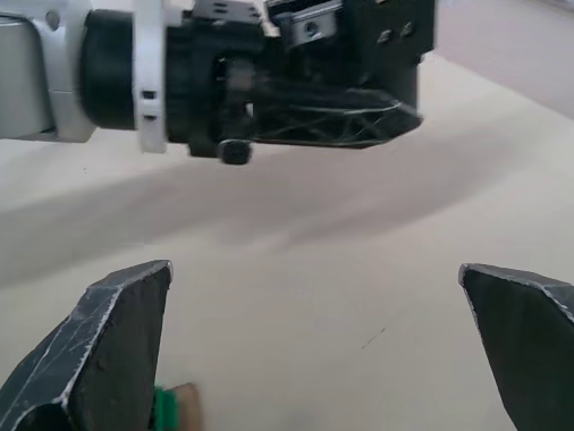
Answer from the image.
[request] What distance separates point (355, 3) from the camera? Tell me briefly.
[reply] The depth is 0.15 m.
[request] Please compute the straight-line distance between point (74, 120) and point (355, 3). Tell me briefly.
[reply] ~0.11 m
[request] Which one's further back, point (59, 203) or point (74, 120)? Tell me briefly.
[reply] Point (59, 203) is further.
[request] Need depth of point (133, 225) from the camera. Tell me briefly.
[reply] Around 0.23 m.
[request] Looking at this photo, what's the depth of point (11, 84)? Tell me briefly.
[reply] Maybe 0.15 m.
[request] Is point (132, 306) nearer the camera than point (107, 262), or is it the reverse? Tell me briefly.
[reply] Point (132, 306).
